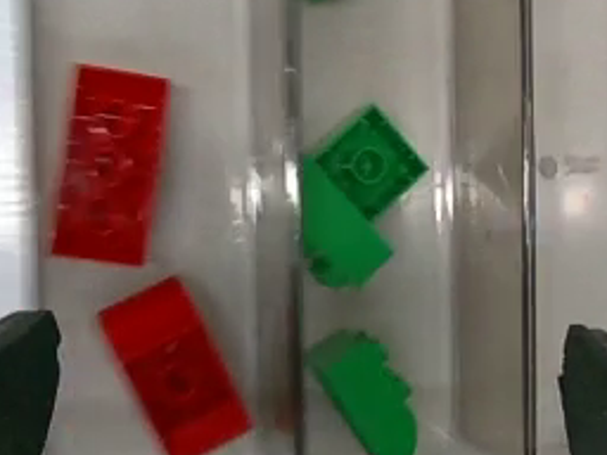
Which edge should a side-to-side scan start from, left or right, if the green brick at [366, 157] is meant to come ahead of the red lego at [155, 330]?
Right.
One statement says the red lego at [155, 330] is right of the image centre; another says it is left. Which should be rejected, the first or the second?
The first.
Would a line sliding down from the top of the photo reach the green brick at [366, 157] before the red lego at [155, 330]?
Yes.
